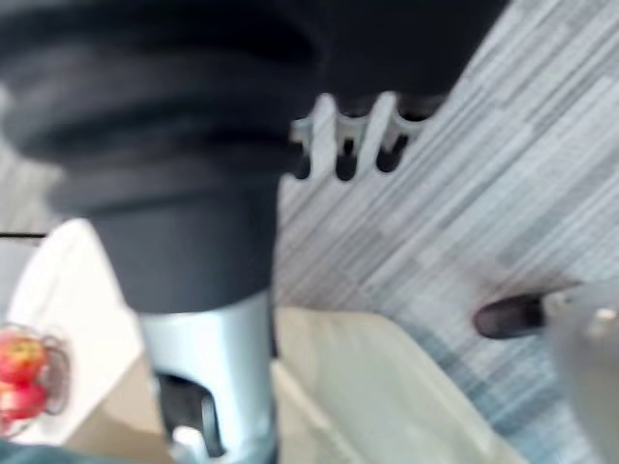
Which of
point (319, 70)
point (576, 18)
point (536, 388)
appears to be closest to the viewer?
point (319, 70)

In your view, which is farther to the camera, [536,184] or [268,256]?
[536,184]

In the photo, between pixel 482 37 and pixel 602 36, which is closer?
pixel 482 37

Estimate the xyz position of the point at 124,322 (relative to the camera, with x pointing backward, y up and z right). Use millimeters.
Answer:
(-508, -139, -309)

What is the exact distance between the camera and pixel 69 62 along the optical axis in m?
0.04

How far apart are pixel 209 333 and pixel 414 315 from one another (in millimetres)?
556

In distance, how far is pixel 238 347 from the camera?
0.07 meters

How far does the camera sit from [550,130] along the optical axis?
0.52m

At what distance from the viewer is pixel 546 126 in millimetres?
524

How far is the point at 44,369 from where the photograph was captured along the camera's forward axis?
1.881ft

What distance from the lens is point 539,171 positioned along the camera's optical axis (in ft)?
1.68

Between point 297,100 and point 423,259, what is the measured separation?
568 mm

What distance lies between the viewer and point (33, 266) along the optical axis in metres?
0.74

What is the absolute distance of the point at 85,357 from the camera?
533 mm

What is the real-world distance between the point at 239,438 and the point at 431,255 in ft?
1.84

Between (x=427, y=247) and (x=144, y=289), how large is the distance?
1.914ft

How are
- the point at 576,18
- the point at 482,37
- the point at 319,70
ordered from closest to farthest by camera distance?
1. the point at 319,70
2. the point at 482,37
3. the point at 576,18

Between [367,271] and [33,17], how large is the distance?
615mm

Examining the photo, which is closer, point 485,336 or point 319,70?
point 319,70

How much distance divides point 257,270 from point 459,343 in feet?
1.82

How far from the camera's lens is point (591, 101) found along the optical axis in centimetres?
49.7

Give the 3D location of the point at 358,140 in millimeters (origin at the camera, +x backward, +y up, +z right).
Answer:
(-162, 57, 32)

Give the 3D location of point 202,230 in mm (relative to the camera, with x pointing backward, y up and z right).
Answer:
(-60, 3, -20)
